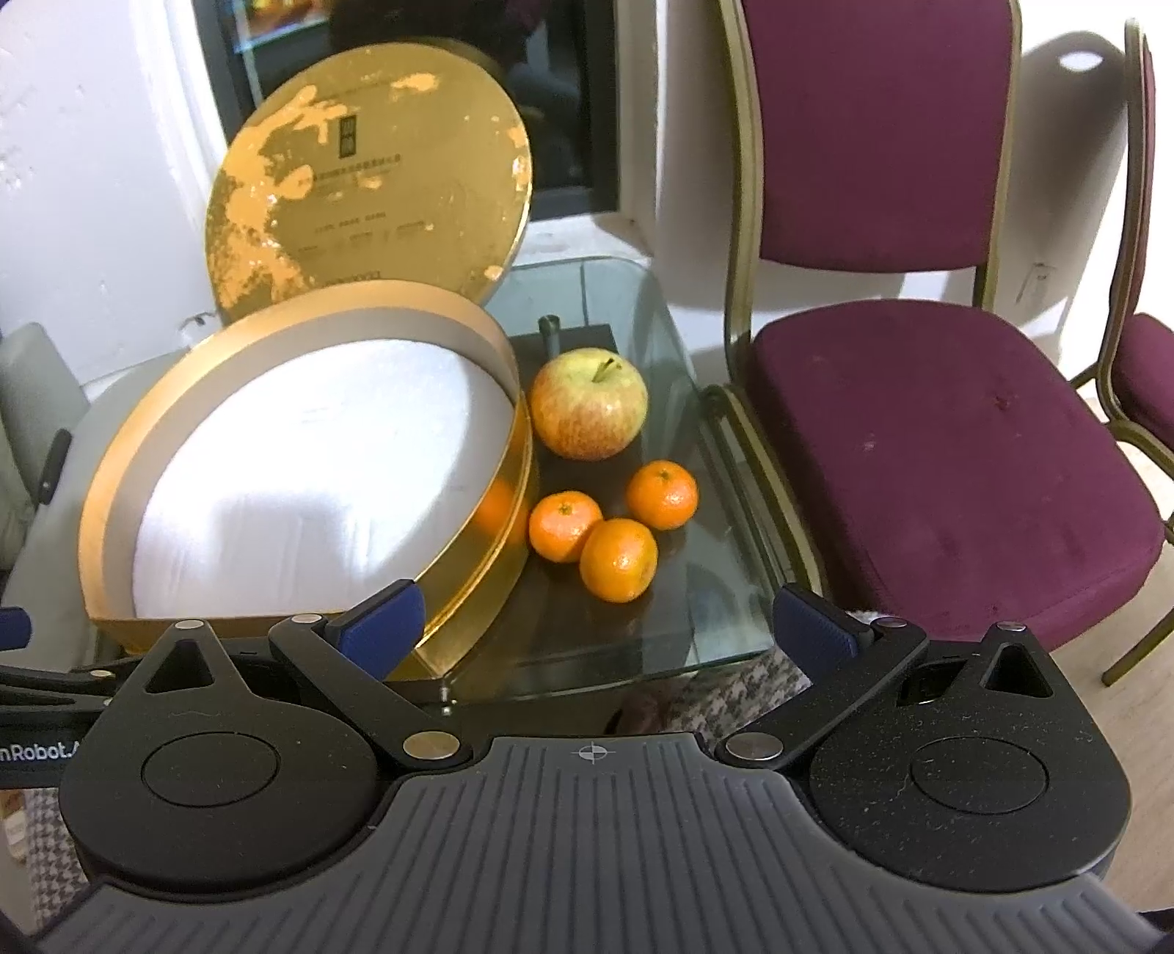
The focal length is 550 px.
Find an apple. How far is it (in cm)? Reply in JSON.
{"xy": [588, 398], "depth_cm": 34.6}
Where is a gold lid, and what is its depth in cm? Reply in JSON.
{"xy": [389, 160], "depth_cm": 44.7}
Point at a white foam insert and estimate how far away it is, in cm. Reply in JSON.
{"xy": [328, 481], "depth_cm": 37.2}
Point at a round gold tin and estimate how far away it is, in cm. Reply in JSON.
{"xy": [467, 584], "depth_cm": 27.9}
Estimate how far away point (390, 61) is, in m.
0.424
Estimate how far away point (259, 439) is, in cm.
40.6
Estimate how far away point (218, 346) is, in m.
0.410
